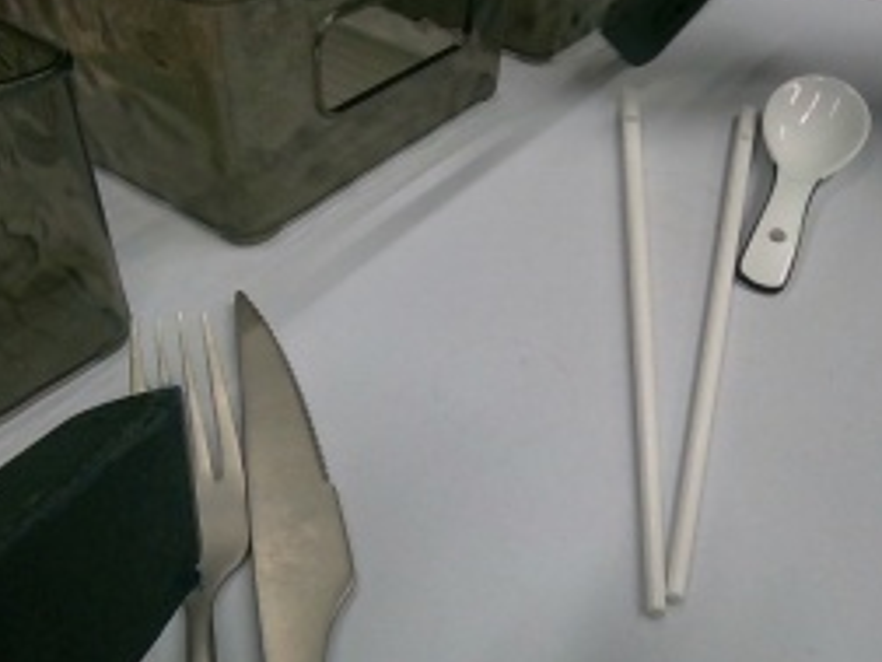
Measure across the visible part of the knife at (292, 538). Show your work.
Actual size ≈ 2.0 cm
Opposite edges: (255, 541), (346, 534)
Size in pixels = √((346 − 255)² + (541 − 534)²) = 91 px
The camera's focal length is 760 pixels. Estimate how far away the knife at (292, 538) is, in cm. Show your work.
Depth = focal length × actual size ÷ size in pixels = 760 × 2.0 ÷ 91 = 16.7 cm
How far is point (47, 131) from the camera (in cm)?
15.9
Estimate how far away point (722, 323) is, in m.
0.238
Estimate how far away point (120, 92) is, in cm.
22.6
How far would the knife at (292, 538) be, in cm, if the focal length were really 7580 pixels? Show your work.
Depth = focal length × actual size ÷ size in pixels = 7580 × 2.0 ÷ 91 = 166.6 cm
